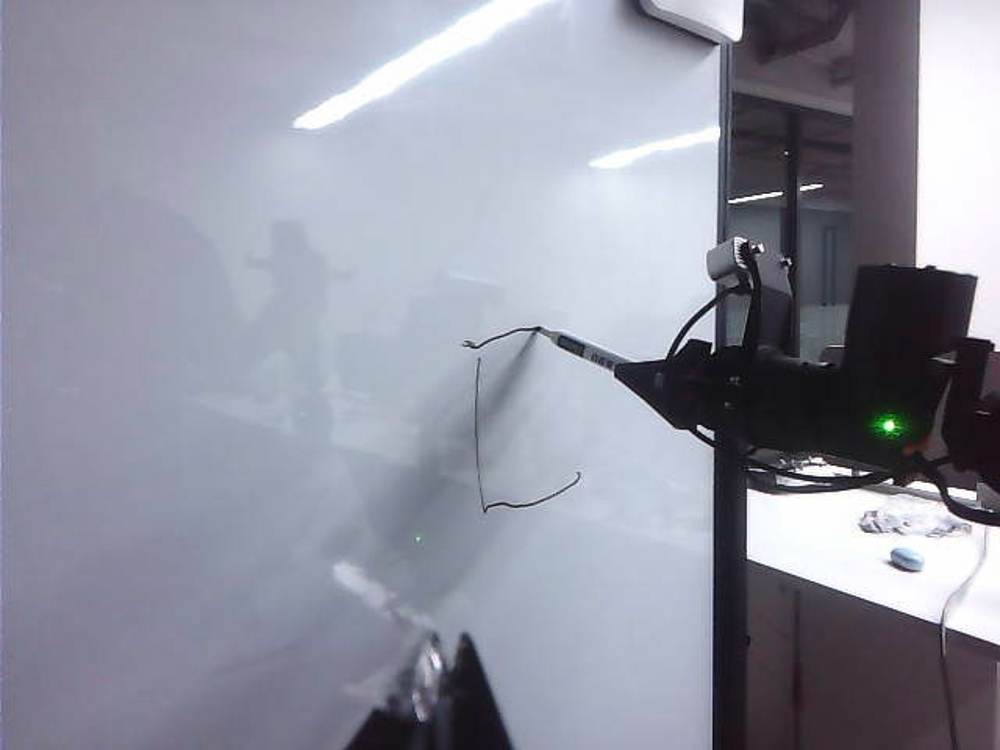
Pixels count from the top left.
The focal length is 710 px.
how far is the whiteboard at <244, 292> away from the gripper tips
Use millimetres. No need to be exact. Just the number.
Answer:
392
